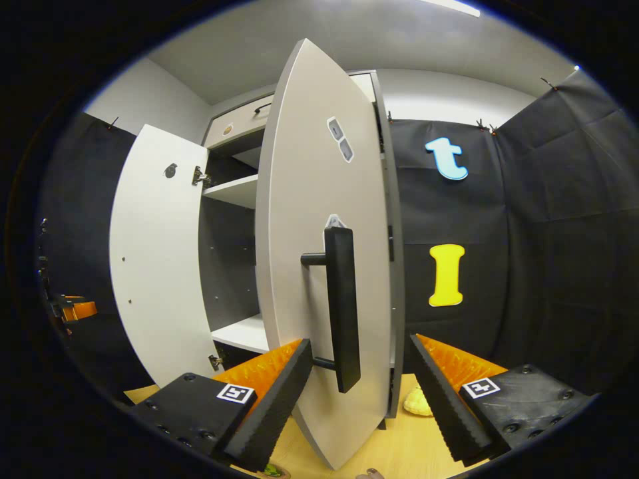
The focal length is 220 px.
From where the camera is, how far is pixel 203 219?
530 millimetres

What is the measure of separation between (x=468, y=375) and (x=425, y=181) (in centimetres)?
97.5

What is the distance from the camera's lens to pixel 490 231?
0.740m

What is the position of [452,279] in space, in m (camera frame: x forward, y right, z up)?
(0.793, 0.584, -0.200)

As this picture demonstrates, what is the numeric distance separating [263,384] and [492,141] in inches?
53.56

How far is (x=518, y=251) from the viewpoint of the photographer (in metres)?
0.637

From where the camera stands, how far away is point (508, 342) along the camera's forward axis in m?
0.584

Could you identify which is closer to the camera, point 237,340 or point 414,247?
point 237,340

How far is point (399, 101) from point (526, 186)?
934mm

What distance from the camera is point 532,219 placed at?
0.553 meters

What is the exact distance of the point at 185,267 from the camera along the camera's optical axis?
1.508 feet

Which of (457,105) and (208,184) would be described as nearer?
(208,184)

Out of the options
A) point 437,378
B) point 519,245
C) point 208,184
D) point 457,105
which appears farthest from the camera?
point 457,105

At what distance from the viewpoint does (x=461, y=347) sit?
2.425ft

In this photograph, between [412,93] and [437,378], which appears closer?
[437,378]

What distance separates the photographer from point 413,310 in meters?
0.843

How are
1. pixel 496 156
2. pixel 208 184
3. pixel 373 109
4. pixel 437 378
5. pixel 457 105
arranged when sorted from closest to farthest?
pixel 437 378
pixel 373 109
pixel 208 184
pixel 496 156
pixel 457 105

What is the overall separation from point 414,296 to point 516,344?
1.997 feet

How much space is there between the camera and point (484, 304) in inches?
28.50

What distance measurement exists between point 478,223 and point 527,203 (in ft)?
0.904

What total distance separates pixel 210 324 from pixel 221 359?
139 mm

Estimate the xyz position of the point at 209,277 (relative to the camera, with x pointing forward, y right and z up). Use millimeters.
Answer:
(538, -315, -115)

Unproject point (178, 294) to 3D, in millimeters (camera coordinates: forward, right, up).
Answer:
(426, -356, -146)
